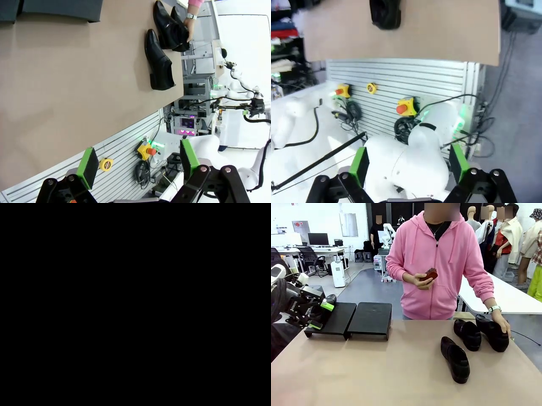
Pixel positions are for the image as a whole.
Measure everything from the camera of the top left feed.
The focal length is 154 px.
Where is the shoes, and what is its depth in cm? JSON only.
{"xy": [159, 61], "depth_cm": 61.1}
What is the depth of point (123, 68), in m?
0.538
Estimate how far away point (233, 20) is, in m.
2.748
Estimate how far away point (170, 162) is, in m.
2.817
